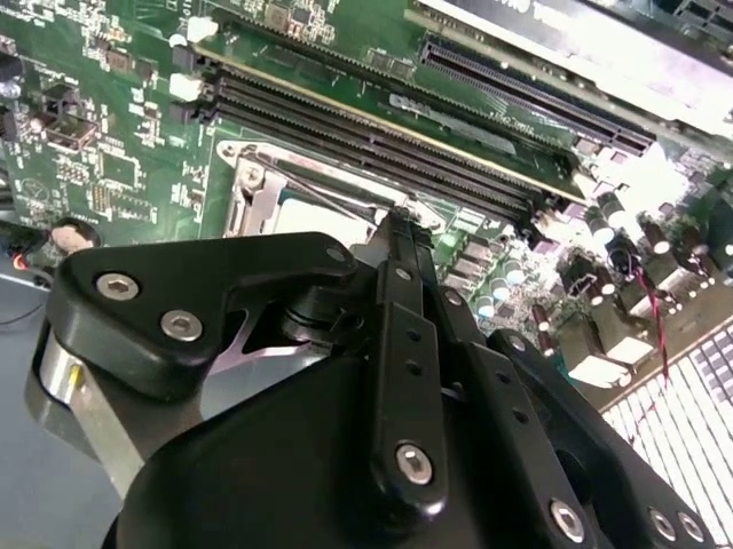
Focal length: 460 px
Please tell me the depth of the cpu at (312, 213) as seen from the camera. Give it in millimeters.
About 197 millimeters
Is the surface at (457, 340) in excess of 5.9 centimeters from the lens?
Yes
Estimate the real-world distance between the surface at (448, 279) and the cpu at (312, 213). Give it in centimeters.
About 7.1 centimeters
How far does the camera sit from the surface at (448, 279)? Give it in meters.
About 0.216 meters
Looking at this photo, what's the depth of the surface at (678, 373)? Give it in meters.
About 0.195 meters
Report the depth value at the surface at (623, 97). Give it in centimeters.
About 9.3 centimeters
